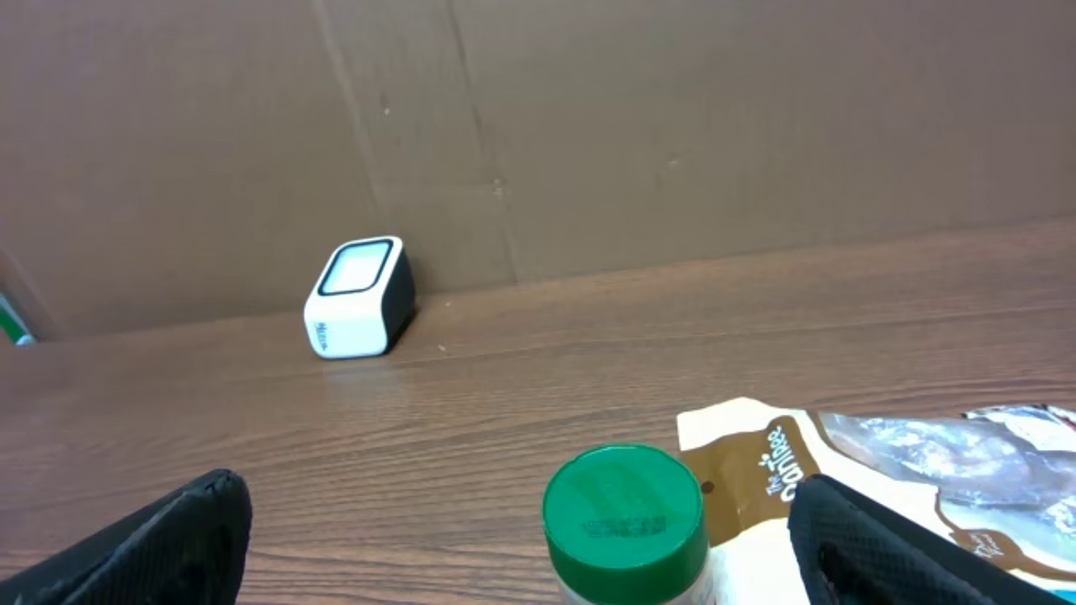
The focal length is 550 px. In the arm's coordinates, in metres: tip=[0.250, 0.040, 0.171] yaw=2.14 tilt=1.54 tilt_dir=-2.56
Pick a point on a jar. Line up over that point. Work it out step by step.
Jar: pixel (622, 505)
Spot straight below the gripper: below the image
Gap right in the image ≈ 0.015 m
Gap up in the image ≈ 0.090 m
Image right, in the arm's axes = (cos(yaw), sin(yaw)) = (cos(2.14), sin(2.14)) = (-0.539, 0.842)
Image up, in the arm's axes = (-sin(yaw), cos(yaw)) = (-0.842, -0.539)
Move = gap right × image right + gap up × image up = 0.015 × (-0.539, 0.842) + 0.090 × (-0.842, -0.539) = (-0.084, -0.036) m
Goal = tip + move = (0.250, 0.040) + (-0.084, -0.036) = (0.166, 0.004) m
Distance to move = √((-0.084)² + (-0.036)²) = 0.091 m
Lined up before the move (within 0.02 m)? 0.091 ≥ 0.02, so no
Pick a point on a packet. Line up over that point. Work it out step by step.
Packet: pixel (972, 473)
Spot straight below the gripper: below the image
Gap right in the image ≈ 0.179 m
Gap up in the image ≈ 0.124 m
Image right, in the arm's axes = (cos(yaw), sin(yaw)) = (cos(2.14), sin(2.14)) = (-0.539, 0.842)
Image up, in the arm's axes = (-sin(yaw), cos(yaw)) = (-0.842, -0.539)
Move = gap right × image right + gap up × image up = 0.179 × (-0.539, 0.842) + 0.124 × (-0.842, -0.539) = (-0.201, 0.084) m
Goal = tip + move = (0.250, 0.040) + (-0.201, 0.084) = (0.049, 0.124) m
Distance to move = √((-0.201)² + 0.084²) = 0.218 m
Lined up before the move (within 0.02 m)? 0.218 ≥ 0.02, so no
